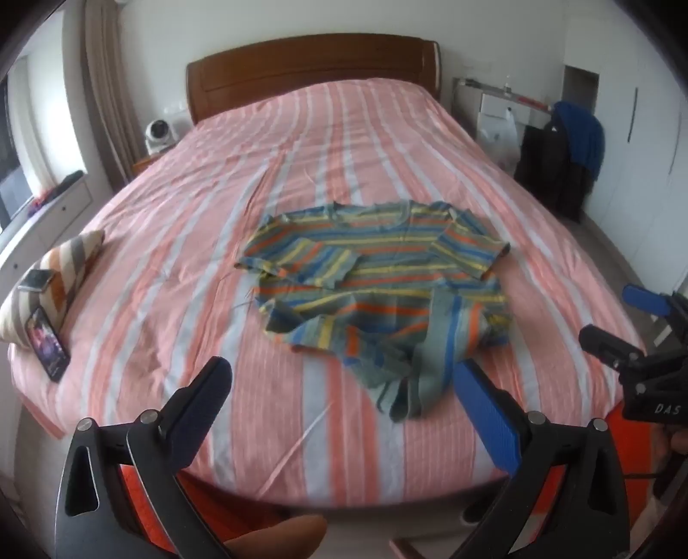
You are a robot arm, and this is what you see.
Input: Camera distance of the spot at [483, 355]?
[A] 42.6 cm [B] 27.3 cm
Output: B
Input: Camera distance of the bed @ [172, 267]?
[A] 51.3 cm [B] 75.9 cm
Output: A
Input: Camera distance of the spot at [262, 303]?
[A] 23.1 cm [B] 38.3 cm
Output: B
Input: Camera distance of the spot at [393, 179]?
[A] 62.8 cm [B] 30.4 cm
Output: A
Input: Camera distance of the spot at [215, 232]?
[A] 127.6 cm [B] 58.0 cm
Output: B
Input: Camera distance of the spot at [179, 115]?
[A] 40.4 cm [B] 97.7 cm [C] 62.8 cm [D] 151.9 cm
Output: D
